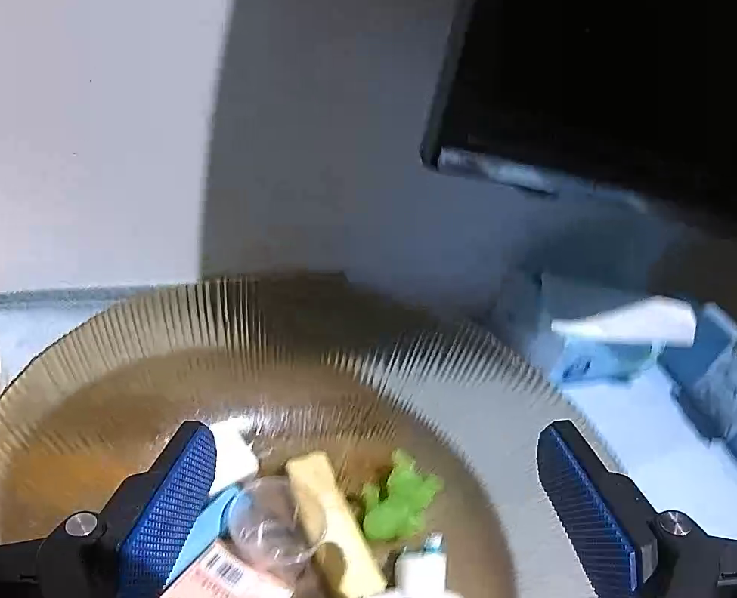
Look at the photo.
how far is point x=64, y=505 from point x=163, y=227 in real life approx 179 millimetres
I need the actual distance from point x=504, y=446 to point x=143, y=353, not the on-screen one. Estimated: 191 millimetres.
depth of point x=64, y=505 About 152 millimetres.
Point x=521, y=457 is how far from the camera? That's 224 millimetres.
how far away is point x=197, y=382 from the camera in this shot The depth is 231 millimetres.
